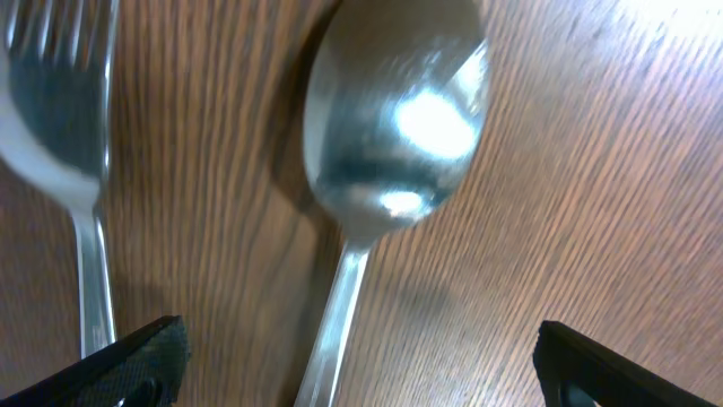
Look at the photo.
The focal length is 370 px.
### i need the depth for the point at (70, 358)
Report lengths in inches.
Around 5.2 in.

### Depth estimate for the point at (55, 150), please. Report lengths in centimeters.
Around 8.9 cm.

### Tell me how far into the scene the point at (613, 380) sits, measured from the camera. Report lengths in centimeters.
Around 6.6 cm.

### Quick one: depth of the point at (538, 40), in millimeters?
Around 91 mm.

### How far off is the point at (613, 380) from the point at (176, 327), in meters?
Around 0.095 m.

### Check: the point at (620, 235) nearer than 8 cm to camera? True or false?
False.

